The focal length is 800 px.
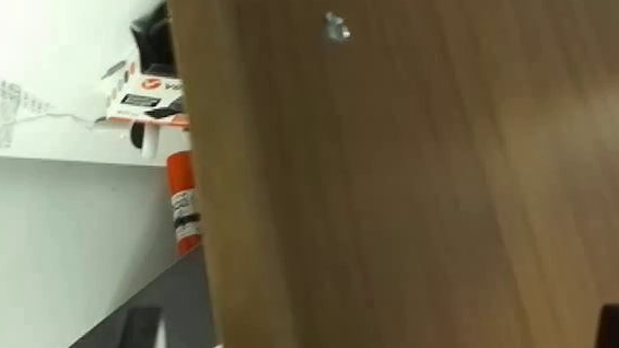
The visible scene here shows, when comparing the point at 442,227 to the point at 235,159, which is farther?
the point at 442,227

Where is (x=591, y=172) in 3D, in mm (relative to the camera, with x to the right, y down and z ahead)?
(95, 0, 287)

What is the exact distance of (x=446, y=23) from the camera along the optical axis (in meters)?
0.250

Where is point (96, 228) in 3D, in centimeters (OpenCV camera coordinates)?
(-43.9, 11.1, 161.6)

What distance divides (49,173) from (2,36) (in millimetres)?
465

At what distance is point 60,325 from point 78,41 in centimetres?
58.2

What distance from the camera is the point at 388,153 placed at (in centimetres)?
19.7

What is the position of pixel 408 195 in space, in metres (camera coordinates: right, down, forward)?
(0.023, 0.005, 0.196)

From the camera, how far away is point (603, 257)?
26.5 cm

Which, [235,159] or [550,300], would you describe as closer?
[235,159]

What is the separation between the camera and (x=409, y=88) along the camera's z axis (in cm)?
21.7

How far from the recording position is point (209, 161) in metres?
0.170

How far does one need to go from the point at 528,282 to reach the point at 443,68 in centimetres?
6.5

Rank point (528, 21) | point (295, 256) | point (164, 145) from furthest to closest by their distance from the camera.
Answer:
point (164, 145) > point (528, 21) > point (295, 256)

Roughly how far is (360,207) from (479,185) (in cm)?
5.6

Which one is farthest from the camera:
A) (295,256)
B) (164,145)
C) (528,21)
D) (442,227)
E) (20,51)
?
(164,145)

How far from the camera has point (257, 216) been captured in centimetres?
15.9

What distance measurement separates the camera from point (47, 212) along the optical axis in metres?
1.566

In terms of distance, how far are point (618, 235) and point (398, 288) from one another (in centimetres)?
13.3

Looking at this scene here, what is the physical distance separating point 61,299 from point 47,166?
27.7 centimetres

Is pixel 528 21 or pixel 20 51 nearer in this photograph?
pixel 528 21

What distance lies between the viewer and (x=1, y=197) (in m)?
1.523

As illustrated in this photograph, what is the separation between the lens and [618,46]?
370mm
